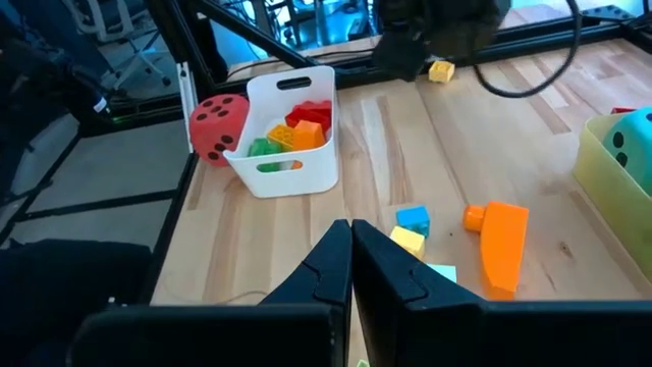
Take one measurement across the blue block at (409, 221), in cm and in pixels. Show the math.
Actual span ≈ 3.3 cm
Edge pixels: (396, 221), (429, 221)
Span in pixels = 429 − 396 = 33 px
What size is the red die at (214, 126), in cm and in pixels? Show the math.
Actual span ≈ 9.9 cm
Edge pixels: (205, 158), (225, 95)
Span in pixels = √((225 − 205)² + (158 − 95)²) = 66 px
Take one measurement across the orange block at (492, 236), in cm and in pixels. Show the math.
Actual span ≈ 9.0 cm
Edge pixels: (484, 292), (498, 203)
Span in pixels = √((498 − 484)² + (292 − 203)²) = 90 px
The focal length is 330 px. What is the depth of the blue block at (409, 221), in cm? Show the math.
Depth = focal length × actual span ÷ span in pixels = 330 × 3.3 ÷ 33 = 33.0 cm
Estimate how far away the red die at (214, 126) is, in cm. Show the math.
Depth = focal length × actual span ÷ span in pixels = 330 × 9.9 ÷ 66 = 49.5 cm
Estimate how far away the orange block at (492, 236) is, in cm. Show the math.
Depth = focal length × actual span ÷ span in pixels = 330 × 9.0 ÷ 90 = 33.0 cm
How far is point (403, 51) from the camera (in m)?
0.386
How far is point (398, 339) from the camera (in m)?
0.066
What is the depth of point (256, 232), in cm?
41.3
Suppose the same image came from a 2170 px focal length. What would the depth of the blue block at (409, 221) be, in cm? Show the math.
Depth = focal length × actual span ÷ span in pixels = 2170 × 3.3 ÷ 33 = 217.0 cm
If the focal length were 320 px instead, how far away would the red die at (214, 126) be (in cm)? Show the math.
Depth = focal length × actual span ÷ span in pixels = 320 × 9.9 ÷ 66 = 48.0 cm
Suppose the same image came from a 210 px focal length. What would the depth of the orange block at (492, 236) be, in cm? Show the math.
Depth = focal length × actual span ÷ span in pixels = 210 × 9.0 ÷ 90 = 21.0 cm
